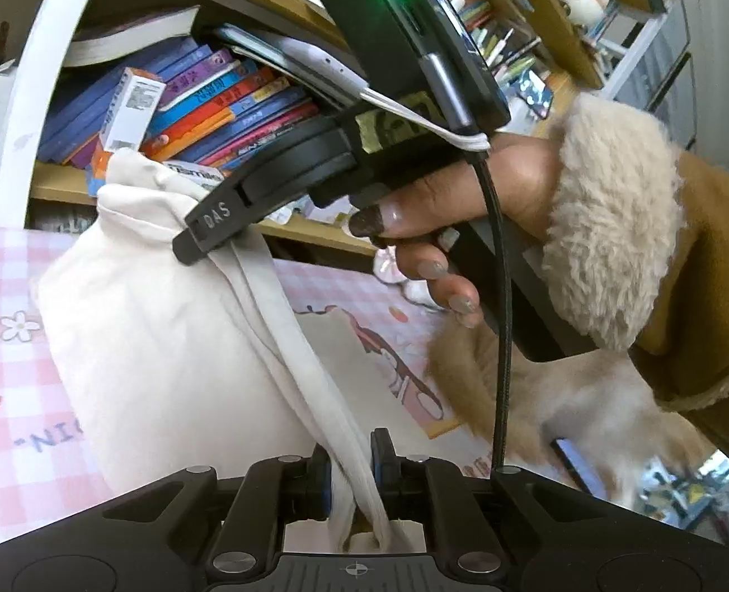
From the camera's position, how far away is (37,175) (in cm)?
34.9

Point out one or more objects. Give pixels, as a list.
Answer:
- cream-white garment (161, 345)

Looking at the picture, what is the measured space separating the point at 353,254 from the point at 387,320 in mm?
173

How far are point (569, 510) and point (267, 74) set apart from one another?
0.582 meters

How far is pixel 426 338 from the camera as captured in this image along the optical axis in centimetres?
64.9

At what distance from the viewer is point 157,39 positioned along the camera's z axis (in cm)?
36.0

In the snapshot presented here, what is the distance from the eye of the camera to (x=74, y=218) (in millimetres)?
401

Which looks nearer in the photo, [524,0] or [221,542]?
[221,542]

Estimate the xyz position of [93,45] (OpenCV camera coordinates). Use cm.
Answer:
(-27.8, -27.3, 30.8)

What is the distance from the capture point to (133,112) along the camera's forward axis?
1.212 ft

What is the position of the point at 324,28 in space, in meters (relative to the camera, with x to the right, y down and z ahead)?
(-0.046, -0.328, 0.433)

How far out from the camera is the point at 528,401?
0.507 m

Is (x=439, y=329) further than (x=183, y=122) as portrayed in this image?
Yes

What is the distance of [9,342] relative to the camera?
22.6 cm

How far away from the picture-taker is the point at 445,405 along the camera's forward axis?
0.509m

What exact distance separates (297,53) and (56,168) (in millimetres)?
315

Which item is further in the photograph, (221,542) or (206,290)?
(206,290)

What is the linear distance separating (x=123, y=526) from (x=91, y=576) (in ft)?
0.048
